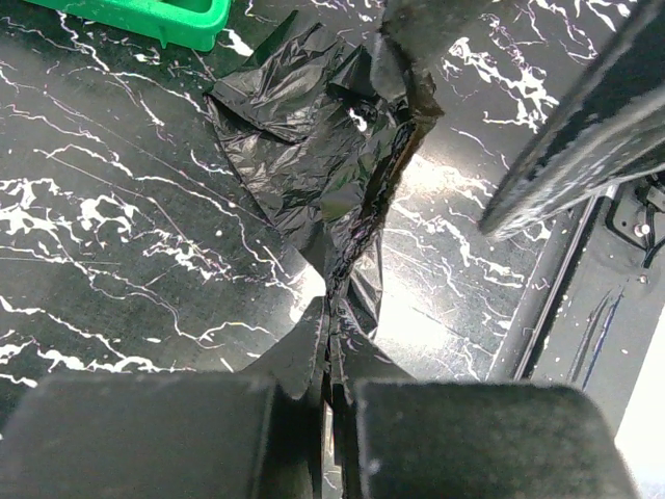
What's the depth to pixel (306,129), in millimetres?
Around 368 millimetres
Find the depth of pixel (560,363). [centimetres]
Around 41.4 centimetres
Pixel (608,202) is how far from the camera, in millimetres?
Around 441 millimetres
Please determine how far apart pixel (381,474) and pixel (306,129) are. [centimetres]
Around 36.1 centimetres
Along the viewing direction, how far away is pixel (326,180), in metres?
Around 0.364 metres
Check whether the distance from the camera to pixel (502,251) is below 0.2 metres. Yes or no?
No
